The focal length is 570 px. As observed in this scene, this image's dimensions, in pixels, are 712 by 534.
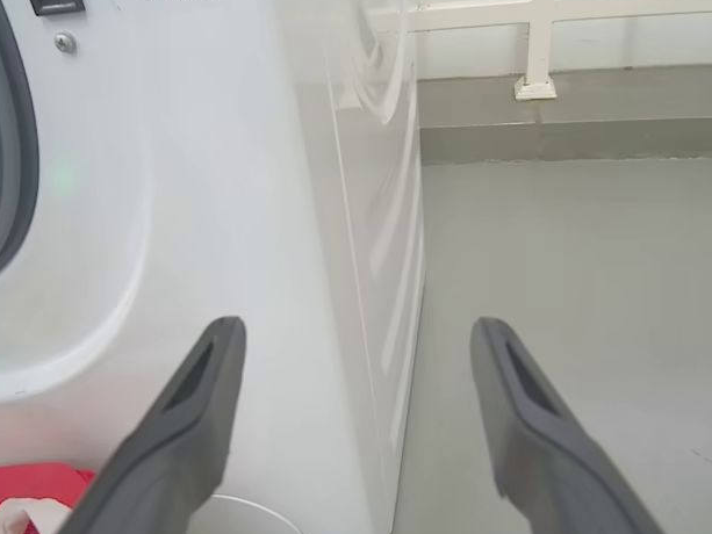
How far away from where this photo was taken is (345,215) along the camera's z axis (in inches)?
12.00

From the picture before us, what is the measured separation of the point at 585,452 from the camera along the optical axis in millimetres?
77

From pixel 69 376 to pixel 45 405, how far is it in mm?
43

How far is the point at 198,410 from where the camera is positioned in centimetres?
8.0

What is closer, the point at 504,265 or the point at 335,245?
the point at 335,245

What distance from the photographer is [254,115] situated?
0.227 meters

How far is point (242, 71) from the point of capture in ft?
0.714

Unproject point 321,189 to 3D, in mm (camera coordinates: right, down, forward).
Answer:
(-17, -35, 261)

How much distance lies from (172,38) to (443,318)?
0.585 meters

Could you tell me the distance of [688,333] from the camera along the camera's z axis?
0.680m

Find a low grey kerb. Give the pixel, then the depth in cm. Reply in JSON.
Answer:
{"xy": [703, 121], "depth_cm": 97.9}

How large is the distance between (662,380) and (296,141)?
564mm

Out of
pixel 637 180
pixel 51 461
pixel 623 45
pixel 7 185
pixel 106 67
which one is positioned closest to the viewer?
pixel 106 67

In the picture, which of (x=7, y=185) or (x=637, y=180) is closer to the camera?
(x=7, y=185)

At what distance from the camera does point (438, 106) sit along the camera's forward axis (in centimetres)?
114.2

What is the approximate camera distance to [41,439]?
1.316ft

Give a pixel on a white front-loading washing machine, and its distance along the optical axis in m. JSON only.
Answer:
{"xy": [294, 172], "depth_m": 0.240}

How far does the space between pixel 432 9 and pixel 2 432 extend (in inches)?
39.33

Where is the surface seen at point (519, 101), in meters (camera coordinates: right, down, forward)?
(0.312, -0.318, 1.114)
